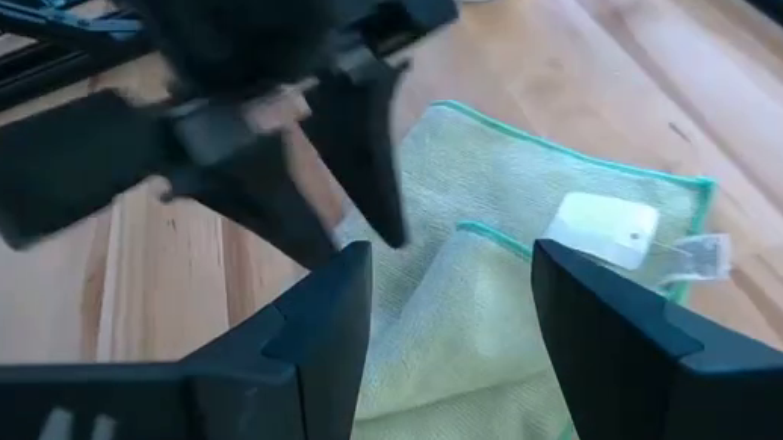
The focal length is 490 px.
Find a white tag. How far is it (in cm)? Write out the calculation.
Location: (605, 226)
Edges: (559, 206), (650, 242)
Size in pixels = √((650 − 559)² + (242 − 206)²) = 98 px
True size ≈ 5.2 cm
Depth = focal length × true size ÷ size in pixels = 490 × 5.2 ÷ 98 = 26.0 cm
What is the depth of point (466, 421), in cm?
23.5
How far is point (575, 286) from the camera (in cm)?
8.3
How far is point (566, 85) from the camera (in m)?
0.346
